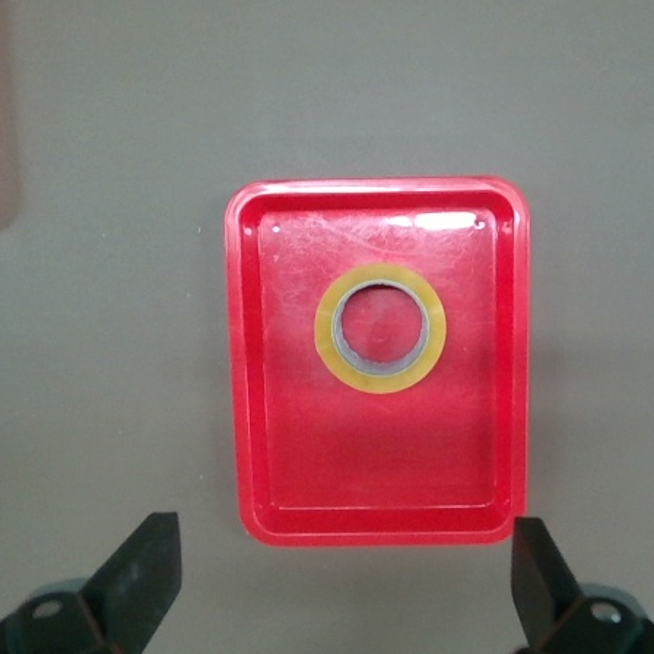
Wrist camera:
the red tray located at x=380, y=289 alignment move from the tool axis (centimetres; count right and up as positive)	(1, 5)
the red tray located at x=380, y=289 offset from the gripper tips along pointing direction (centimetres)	37
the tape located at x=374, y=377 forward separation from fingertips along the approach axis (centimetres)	32
